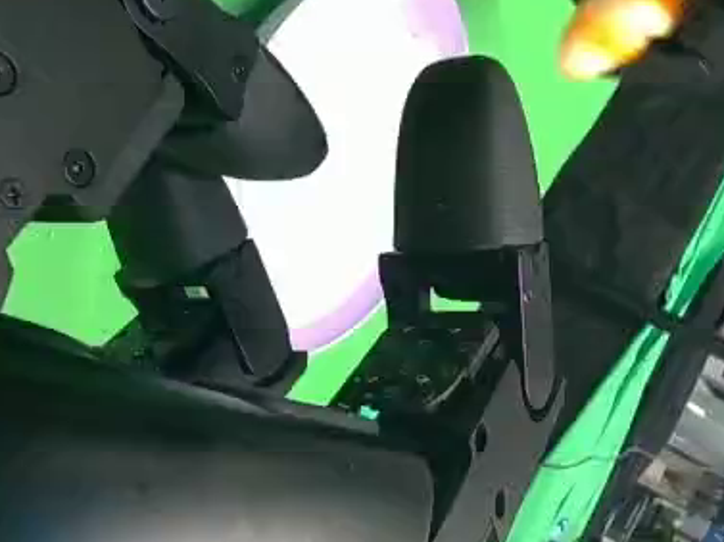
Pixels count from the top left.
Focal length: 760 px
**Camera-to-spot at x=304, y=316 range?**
323 mm

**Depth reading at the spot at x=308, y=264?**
320 mm

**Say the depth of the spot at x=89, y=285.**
250 mm

